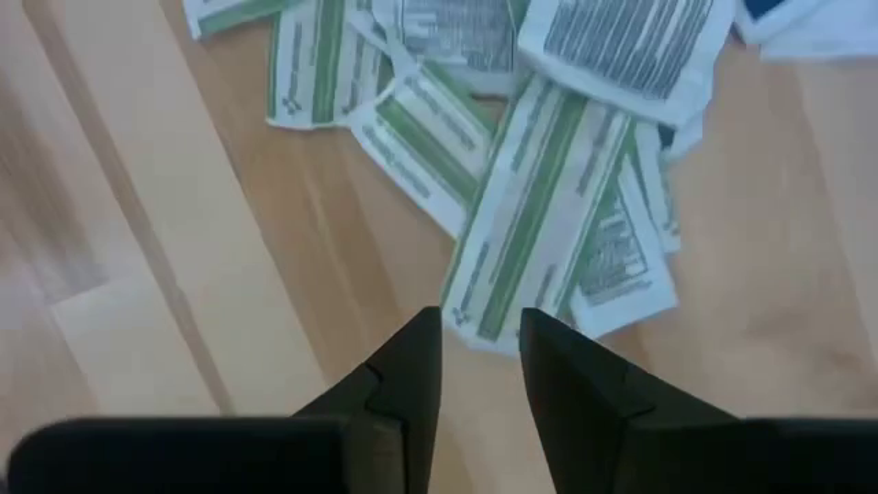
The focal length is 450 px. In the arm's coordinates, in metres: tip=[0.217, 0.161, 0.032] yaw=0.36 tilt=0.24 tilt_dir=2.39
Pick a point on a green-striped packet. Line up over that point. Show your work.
Green-striped packet: pixel (511, 273)
Spot straight below the gripper: (484, 288)
Error right in the image ≈ 0.009 m
Error up in the image ≈ 0.004 m
Image right, in the arm's axes = (cos(yaw), sin(yaw)) = (cos(0.36), sin(0.36)) = (0.936, 0.352)
Image up, in the arm's axes = (-sin(yaw), cos(yaw)) = (-0.352, 0.936)
Move = error right × image right + error up × image up = 0.009 × (0.936, 0.352) + 0.004 × (-0.352, 0.936) = (0.007, 0.007) m
Goal = tip + move = (0.217, 0.161) + (0.007, 0.007) = (0.224, 0.168) m
Distance to move = √(0.007² + 0.007²) = 0.010 m
Lined up before the move (within 0.02 m)? 0.010 < 0.02, so yes
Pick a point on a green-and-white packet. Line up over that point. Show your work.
Green-and-white packet: pixel (623, 294)
Spot straight below the gripper: (484, 288)
Error right in the image ≈ 0.045 m
Error up in the image ≈ -0.002 m
Image right, in the arm's axes = (cos(yaw), sin(yaw)) = (cos(0.36), sin(0.36)) = (0.936, 0.352)
Image up, in the arm's axes = (-sin(yaw), cos(yaw)) = (-0.352, 0.936)
Move = error right × image right + error up × image up = 0.045 × (0.936, 0.352) + (-0.002) × (-0.352, 0.936) = (0.043, 0.014) m
Goal = tip + move = (0.217, 0.161) + (0.043, 0.014) = (0.260, 0.175) m
Distance to move = √(0.043² + 0.014²) = 0.045 m
Lined up before the move (within 0.02 m)? 0.045 ≥ 0.02, so no
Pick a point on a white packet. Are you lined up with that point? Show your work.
White packet: pixel (629, 50)
Spot straight below the gripper: (484, 288)
Error right in the image ≈ 0.040 m
Error up in the image ≈ 0.070 m
Image right, in the arm's axes = (cos(yaw), sin(yaw)) = (cos(0.36), sin(0.36)) = (0.936, 0.352)
Image up, in the arm's axes = (-sin(yaw), cos(yaw)) = (-0.352, 0.936)
Move = error right × image right + error up × image up = 0.040 × (0.936, 0.352) + 0.070 × (-0.352, 0.936) = (0.013, 0.080) m
Goal = tip + move = (0.217, 0.161) + (0.013, 0.080) = (0.230, 0.241) m
Distance to move = √(0.013² + 0.080²) = 0.081 m
Lined up (within 0.02 m)? 0.081 ≥ 0.02, so no
